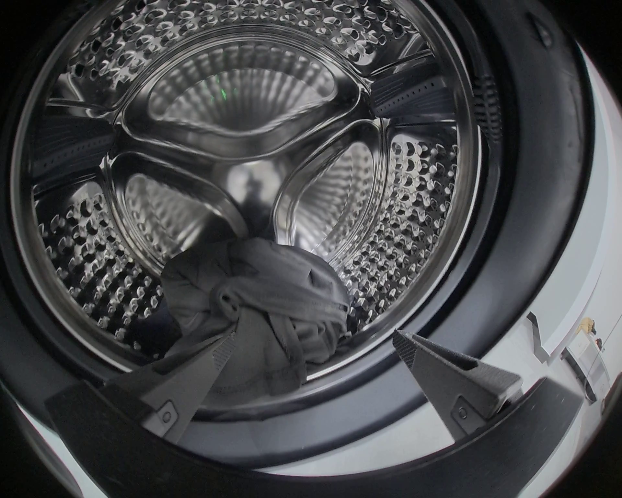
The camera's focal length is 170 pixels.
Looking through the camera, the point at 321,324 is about 146 mm away.
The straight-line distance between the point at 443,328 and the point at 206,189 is 315 mm.
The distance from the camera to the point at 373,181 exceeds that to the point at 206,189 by 109 mm.
